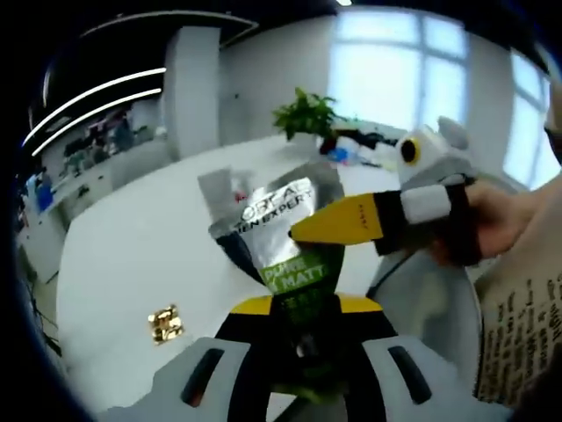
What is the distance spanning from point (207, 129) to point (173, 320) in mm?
2857

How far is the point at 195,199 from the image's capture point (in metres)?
0.566

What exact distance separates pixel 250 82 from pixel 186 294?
10.264ft

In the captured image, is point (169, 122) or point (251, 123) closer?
point (169, 122)

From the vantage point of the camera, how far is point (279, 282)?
109 mm

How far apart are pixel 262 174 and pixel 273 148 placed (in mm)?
483

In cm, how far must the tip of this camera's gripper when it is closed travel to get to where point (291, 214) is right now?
5.2

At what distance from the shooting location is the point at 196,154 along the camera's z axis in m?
2.384

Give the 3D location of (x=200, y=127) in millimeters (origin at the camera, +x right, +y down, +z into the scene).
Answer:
(-1443, -1302, 2255)

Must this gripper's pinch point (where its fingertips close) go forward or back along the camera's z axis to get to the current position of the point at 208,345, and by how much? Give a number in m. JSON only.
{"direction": "back", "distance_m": 0.071}

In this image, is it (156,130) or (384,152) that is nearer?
(384,152)

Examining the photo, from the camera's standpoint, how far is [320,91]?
198.8 centimetres

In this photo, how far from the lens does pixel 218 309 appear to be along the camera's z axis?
0.853 feet

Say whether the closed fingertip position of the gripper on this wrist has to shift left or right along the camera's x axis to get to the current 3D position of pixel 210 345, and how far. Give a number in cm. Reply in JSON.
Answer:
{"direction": "left", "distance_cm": 3.2}

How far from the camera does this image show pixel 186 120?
2007 millimetres

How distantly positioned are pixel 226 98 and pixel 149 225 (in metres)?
3.213

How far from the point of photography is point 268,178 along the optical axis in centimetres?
70.5

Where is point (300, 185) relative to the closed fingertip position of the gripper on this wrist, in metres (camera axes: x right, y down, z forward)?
(0.004, -0.072, 0.010)

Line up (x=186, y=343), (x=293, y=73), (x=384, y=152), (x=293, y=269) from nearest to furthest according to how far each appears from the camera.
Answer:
1. (x=293, y=269)
2. (x=186, y=343)
3. (x=384, y=152)
4. (x=293, y=73)

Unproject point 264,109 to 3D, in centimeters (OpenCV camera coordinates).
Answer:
(-51.2, -162.7, 248.1)

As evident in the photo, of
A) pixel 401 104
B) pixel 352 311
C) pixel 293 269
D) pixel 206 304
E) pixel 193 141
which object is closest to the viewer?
pixel 352 311

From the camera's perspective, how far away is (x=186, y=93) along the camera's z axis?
1799mm

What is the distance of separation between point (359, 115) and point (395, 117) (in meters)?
0.442

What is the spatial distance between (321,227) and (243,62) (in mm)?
3422

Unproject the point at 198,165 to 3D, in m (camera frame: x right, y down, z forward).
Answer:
(-0.542, -0.273, 0.877)

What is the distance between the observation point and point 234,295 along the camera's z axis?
28.7cm
